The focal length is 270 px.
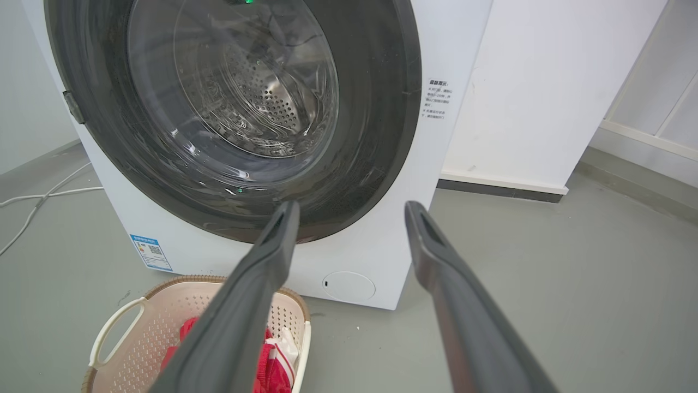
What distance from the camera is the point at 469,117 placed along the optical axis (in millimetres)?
893

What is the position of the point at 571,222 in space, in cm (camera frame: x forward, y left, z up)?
(92.7, -79.0, -10.3)

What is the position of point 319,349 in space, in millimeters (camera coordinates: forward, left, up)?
(554, 56, -321)

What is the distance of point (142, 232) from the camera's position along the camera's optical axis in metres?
0.570

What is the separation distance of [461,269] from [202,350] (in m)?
0.072

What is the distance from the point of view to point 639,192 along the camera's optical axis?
1039 mm

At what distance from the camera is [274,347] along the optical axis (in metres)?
0.493

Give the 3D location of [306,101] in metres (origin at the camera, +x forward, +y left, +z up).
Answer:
(0.405, 0.061, 0.138)

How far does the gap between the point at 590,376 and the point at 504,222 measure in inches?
19.13

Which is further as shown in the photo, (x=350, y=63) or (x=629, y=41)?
(x=629, y=41)

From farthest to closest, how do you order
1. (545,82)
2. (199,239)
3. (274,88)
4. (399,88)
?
(545,82)
(199,239)
(274,88)
(399,88)

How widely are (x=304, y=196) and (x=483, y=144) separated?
30.57 inches

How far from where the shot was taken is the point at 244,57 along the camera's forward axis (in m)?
0.390

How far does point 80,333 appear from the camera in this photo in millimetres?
541

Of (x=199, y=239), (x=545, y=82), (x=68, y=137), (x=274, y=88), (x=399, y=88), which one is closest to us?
(x=399, y=88)

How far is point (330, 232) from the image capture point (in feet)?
1.391

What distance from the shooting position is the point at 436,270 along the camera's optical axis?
8.5cm

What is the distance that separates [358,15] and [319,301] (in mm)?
578

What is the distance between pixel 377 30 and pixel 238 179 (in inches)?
12.17

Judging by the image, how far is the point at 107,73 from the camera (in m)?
0.357

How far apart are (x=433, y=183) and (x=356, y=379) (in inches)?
15.88

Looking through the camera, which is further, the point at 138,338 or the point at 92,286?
the point at 92,286

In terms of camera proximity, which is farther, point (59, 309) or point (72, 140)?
point (72, 140)
